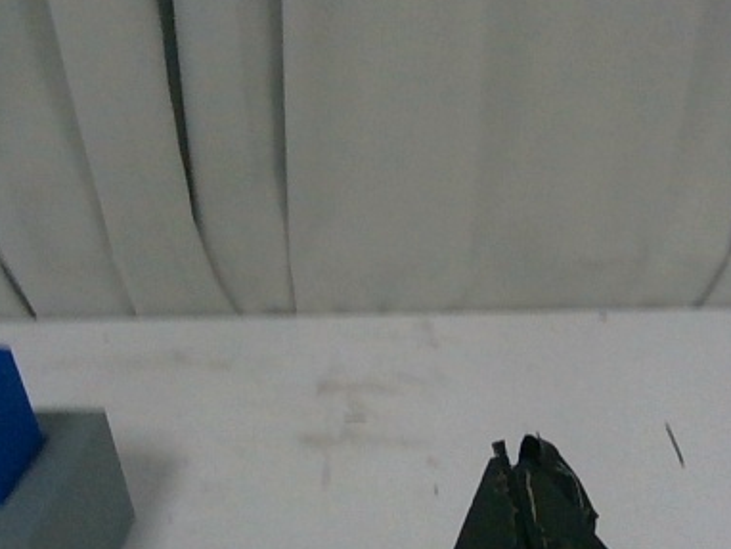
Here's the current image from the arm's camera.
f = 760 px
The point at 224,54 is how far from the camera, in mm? 496 millimeters
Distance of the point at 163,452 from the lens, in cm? 49.1 centimeters
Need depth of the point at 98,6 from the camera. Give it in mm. 477 millimeters
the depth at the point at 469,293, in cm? 60.7 centimeters
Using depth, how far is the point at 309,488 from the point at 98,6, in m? 0.317 meters
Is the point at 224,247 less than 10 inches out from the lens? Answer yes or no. no
